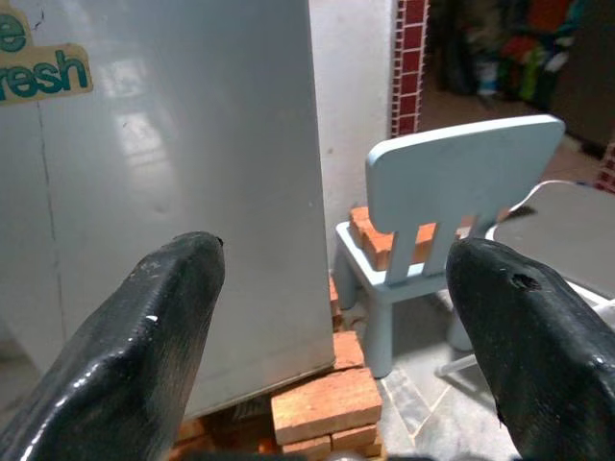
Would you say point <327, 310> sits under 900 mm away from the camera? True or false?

true

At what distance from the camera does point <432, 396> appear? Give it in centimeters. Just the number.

90.5

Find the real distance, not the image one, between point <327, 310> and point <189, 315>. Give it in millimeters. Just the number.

627

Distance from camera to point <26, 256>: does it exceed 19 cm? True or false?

true

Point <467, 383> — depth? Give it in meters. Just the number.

0.920

